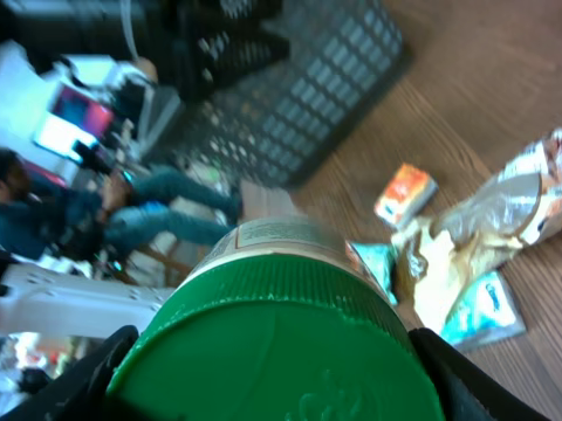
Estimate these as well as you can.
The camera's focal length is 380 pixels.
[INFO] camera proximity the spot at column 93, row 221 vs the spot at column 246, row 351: spot at column 246, row 351
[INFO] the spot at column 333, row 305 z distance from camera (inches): 2.6
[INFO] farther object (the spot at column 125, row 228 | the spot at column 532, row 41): spot at column 125, row 228
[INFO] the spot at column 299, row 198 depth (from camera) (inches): 27.7
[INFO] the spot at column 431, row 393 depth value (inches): 2.8
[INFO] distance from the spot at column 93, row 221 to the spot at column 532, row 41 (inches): 74.6
